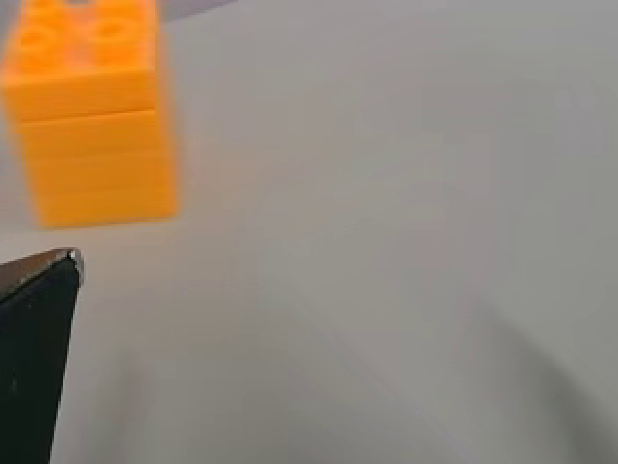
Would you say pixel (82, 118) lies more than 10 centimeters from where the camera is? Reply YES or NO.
YES

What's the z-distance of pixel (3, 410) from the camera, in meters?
0.074 meters

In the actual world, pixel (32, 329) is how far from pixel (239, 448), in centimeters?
5.8 centimeters

